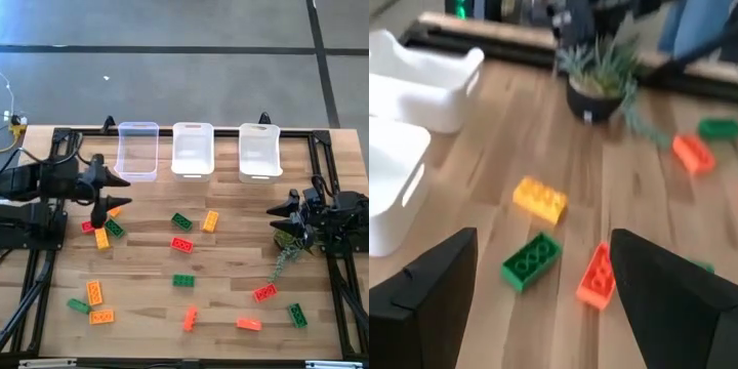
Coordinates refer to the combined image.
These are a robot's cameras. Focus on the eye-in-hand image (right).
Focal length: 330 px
fingertips to the green block at <531, 260>, forward component along the approach axis only? A rough figure will do.
0.21 m
fingertips to the red-orange block at <597, 276>, forward component along the approach axis only? A rough figure will do.
0.20 m
fingertips to the yellow block at <539, 198>, forward component along the approach axis only? A rough figure will do.
0.29 m
how much do we shift the wrist sideways to center the fingers on the red-orange block at <597, 276>
A rough figure will do.
Right by 0.07 m
Up or down from the gripper's aim in the wrist cam: how far to the red-orange block at <597, 276>? A rough figure will do.
Down by 0.15 m
